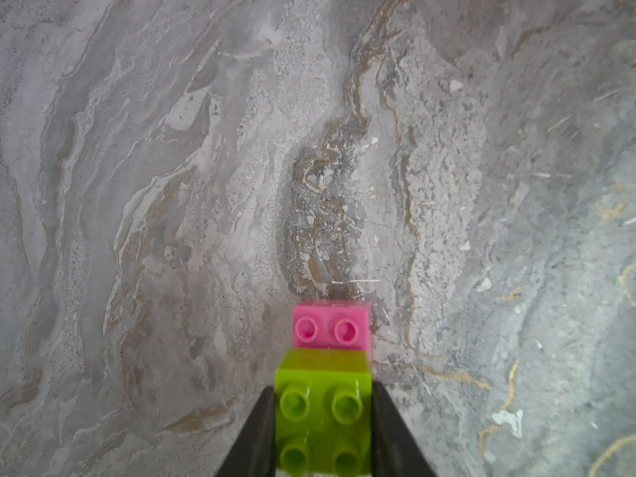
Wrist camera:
how far is it the surface at 303,401 to the surface at 109,181 Answer: 19.5 centimeters
The surface at 72,40 nearer to the lens than the surface at 264,330? Write 1 for yes and 0 for no. Answer: 0
Give an estimate of the distance between the surface at 72,40 and the surface at 177,417. Answer: 26.0 centimeters
How much distance separates the camera from the surface at 579,78? Answer: 12.1 centimeters
what is distance of the surface at 303,401 to the camera Answer: 8.1 centimeters
From where this photo was taken, how far away is the surface at 153,134? Answer: 18.0 centimeters
What's the 3D distance the surface at 153,134 to the surface at 264,330? Answer: 14.1 centimeters
